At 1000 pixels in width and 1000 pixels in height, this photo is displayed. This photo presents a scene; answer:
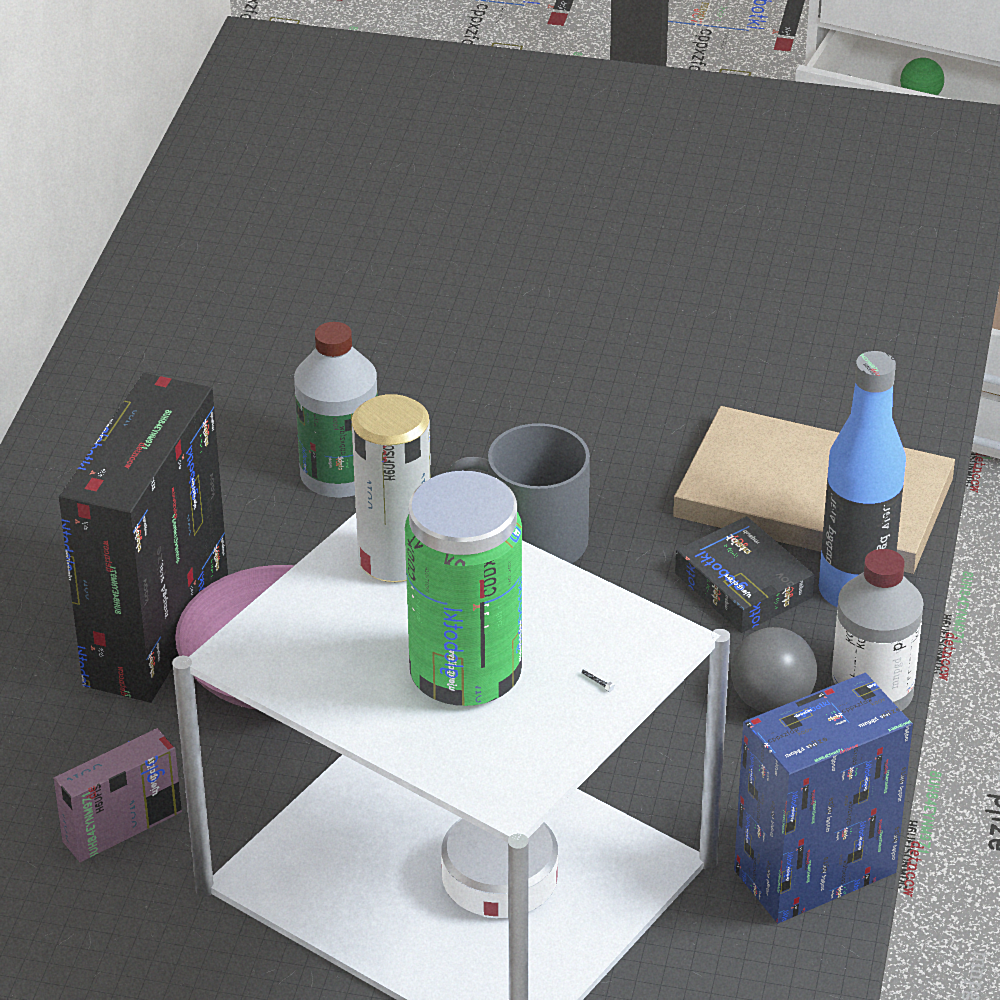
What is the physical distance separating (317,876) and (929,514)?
0.619 m

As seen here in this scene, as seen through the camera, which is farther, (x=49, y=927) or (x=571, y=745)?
(x=49, y=927)

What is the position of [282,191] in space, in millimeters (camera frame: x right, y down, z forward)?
(-206, -292, 2992)

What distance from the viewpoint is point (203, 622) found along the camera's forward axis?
250.2cm

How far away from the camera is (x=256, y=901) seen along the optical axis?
2303mm

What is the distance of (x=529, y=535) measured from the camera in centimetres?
255.8

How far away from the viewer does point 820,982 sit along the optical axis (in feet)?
7.385

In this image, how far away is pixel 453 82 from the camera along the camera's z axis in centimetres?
313.1

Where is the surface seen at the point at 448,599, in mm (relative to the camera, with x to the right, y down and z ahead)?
(-34, 65, 2067)

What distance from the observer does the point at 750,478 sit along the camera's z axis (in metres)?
2.634

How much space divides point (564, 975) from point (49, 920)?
378mm

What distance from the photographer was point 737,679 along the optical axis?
2430mm

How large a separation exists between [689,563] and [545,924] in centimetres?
38.9

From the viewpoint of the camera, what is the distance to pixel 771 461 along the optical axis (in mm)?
2651

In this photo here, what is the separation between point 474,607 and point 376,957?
0.328 m

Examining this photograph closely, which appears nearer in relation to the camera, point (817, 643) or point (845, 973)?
point (845, 973)
